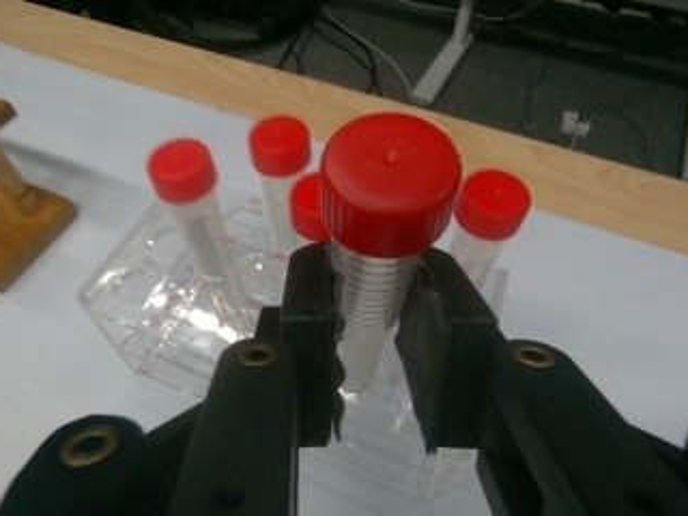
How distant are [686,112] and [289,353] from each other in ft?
5.651

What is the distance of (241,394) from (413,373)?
0.039 metres

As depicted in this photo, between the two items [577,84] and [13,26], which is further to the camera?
[577,84]

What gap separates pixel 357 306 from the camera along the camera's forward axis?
8.9 cm

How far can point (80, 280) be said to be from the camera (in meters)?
0.266

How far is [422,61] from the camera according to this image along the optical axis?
1542mm

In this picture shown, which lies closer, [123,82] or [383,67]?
[123,82]

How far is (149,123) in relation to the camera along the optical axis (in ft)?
1.156

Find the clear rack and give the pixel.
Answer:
[179,312]

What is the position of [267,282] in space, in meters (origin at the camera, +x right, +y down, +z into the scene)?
(-0.031, 0.010, 0.188)

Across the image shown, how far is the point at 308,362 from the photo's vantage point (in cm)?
7.7

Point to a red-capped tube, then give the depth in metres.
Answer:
[381,263], 0.073 metres

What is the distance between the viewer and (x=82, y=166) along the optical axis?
12.70 inches

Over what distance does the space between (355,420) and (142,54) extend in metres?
0.408

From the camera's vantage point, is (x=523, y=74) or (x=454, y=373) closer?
(x=454, y=373)

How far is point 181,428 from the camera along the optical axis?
0.067 meters

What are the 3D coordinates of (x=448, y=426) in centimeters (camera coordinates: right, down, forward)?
(1.7, 2.8, 7.9)

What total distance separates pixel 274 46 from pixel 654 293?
1.548 m

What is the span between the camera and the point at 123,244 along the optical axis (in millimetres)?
190
